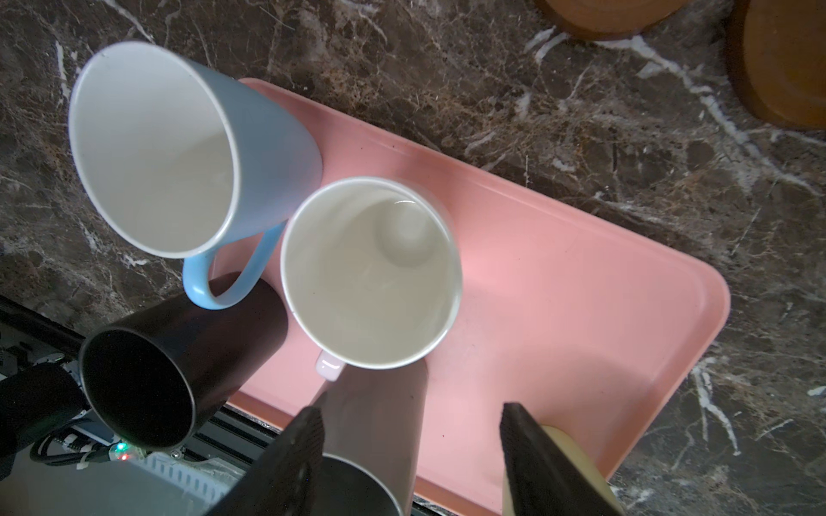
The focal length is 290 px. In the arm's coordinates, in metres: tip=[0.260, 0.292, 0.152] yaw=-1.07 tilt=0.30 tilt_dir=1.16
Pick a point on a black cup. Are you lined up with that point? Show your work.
Black cup: pixel (153, 388)
Spot straight below the gripper: (423, 358)
Gap right in the image ≈ -0.199 m
Gap up in the image ≈ -0.061 m
Image right, in the arm's axes = (cos(yaw), sin(yaw)) = (cos(-1.07), sin(-1.07)) = (0.480, -0.877)
Image up, in the arm's axes = (-sin(yaw), cos(yaw)) = (0.877, 0.480)
Move = gap right × image right + gap up × image up = -0.199 × (0.480, -0.877) + (-0.061) × (0.877, 0.480) = (-0.149, 0.145) m
Target = tip + move = (0.260, 0.292) + (-0.149, 0.145) = (0.111, 0.437) m
Length of the move = √((-0.149)² + 0.145²) = 0.208 m
Lined up (within 0.02 m)? 0.208 ≥ 0.02, so no
